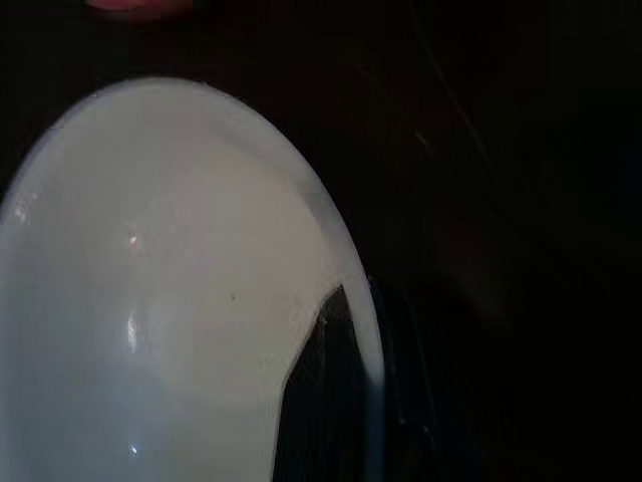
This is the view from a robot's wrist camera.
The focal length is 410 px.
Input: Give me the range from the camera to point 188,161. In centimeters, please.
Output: approx. 12.1 cm
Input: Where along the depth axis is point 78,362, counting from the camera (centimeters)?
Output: approx. 14.5 cm
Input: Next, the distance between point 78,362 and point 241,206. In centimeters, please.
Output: approx. 8.7 cm
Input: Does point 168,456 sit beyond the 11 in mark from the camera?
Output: no
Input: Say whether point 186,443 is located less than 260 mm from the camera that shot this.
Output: yes
